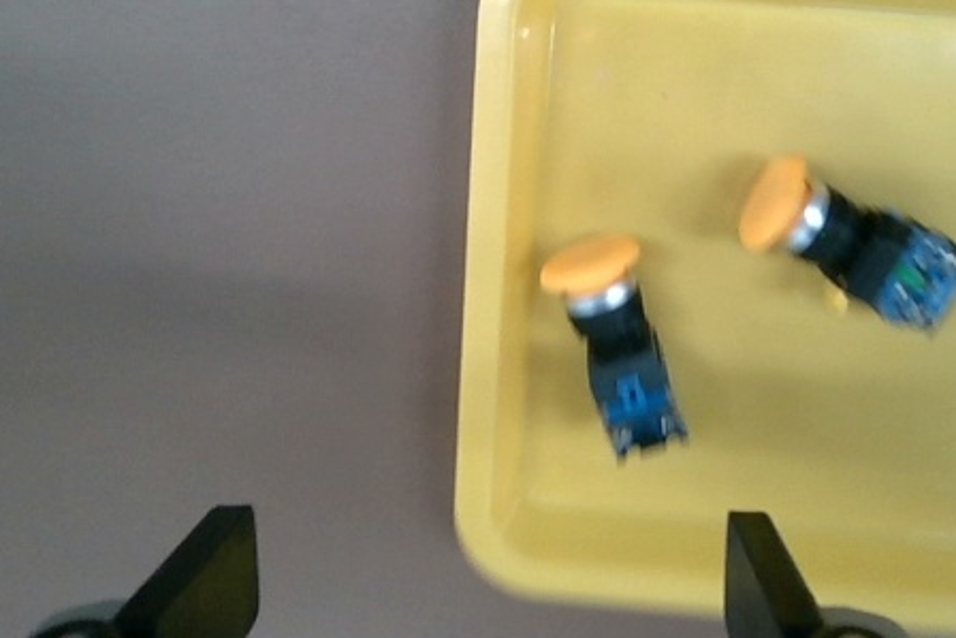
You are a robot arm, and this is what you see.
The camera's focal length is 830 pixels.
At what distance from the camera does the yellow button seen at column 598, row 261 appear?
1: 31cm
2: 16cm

1

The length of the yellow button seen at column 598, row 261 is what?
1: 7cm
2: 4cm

2

